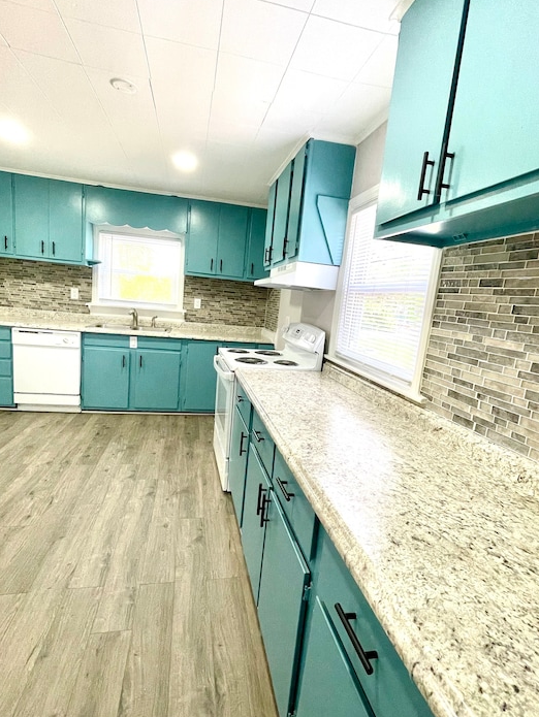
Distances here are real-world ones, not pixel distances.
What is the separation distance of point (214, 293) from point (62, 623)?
356 cm

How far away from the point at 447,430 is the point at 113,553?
1.69 metres

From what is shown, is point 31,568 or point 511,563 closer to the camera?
point 511,563

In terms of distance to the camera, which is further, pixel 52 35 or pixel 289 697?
pixel 52 35

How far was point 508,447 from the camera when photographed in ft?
3.56

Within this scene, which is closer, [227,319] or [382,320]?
[382,320]

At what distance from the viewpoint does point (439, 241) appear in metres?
1.37

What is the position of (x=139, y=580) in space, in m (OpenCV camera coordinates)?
(-0.61, 1.04, 1.68)

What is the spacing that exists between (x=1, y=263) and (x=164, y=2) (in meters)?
3.62

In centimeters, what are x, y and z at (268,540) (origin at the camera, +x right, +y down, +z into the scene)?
(0, 66, 131)

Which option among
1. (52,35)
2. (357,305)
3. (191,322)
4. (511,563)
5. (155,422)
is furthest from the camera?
(191,322)

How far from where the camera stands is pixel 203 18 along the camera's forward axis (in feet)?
4.59

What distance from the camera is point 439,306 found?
4.78 feet

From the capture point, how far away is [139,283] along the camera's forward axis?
14.0 feet

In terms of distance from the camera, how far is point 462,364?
51.4 inches

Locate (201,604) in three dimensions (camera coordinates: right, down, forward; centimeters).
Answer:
(-30, 108, 158)

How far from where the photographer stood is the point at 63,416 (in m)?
3.69

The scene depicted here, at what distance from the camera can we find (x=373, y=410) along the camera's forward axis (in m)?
1.68

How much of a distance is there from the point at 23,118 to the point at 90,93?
2.45ft

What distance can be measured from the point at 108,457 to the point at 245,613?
1785 mm

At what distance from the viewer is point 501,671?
0.45 m

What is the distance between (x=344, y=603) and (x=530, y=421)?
73 cm

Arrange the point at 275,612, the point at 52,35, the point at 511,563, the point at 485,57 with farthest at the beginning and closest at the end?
the point at 52,35
the point at 275,612
the point at 485,57
the point at 511,563
